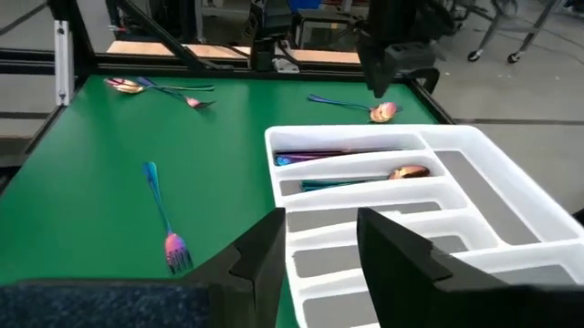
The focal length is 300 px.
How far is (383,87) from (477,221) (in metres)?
0.22

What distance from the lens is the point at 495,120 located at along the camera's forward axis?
8.165 ft

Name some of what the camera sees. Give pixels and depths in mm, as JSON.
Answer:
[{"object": "tray", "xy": [319, 229], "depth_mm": 363}]

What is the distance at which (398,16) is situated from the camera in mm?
373

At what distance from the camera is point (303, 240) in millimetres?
354

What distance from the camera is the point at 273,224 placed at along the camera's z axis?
0.09 m

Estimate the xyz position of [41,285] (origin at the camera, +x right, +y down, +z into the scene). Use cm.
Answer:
(-3.0, 1.4, 3.5)

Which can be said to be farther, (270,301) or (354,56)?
(354,56)

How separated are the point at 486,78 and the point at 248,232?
3812mm

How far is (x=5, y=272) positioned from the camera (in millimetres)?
297

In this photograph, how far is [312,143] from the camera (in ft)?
1.57

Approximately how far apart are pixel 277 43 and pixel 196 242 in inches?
20.97

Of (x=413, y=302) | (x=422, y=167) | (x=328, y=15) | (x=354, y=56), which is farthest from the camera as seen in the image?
(x=328, y=15)

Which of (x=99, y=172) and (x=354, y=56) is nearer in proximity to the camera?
(x=99, y=172)

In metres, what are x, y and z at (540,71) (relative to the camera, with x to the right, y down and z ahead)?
(2.939, -1.121, 3.482)

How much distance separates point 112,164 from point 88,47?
0.31m

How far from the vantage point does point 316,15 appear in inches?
91.58

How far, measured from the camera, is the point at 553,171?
2.06 m
